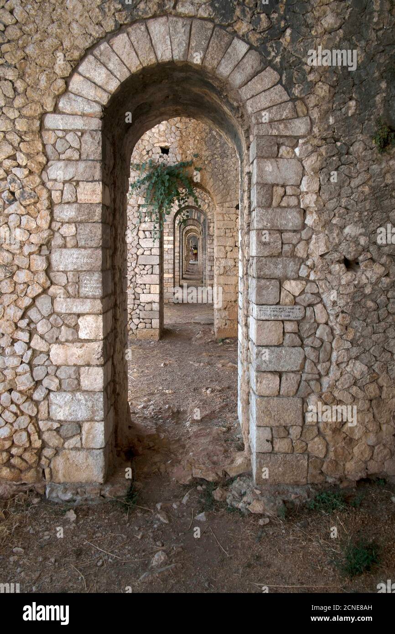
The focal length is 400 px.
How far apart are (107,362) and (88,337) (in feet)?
1.13

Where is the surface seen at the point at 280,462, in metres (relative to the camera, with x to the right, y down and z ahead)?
(0.74, 1.30, 3.57)

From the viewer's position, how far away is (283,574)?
9.33 feet

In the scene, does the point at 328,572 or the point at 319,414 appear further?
the point at 319,414

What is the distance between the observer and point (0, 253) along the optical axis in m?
3.44

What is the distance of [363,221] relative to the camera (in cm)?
343

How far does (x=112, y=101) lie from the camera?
345 cm

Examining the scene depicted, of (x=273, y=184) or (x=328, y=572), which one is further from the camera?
(x=273, y=184)

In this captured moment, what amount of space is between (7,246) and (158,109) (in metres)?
2.27

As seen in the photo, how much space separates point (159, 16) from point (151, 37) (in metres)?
0.17

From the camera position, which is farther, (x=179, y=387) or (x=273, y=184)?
(x=179, y=387)

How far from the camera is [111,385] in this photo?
13.2ft

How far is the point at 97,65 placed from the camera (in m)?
3.28

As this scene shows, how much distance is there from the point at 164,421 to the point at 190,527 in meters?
1.93

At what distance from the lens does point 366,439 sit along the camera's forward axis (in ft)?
11.8

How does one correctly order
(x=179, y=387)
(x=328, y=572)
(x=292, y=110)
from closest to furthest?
(x=328, y=572)
(x=292, y=110)
(x=179, y=387)

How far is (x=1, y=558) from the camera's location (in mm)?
2955

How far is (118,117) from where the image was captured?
3822mm

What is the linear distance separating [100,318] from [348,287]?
2.17 metres

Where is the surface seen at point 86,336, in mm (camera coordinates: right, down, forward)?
(-972, 170, 3525)

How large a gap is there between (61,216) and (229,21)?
6.96ft

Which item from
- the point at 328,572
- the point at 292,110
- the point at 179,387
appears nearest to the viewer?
the point at 328,572
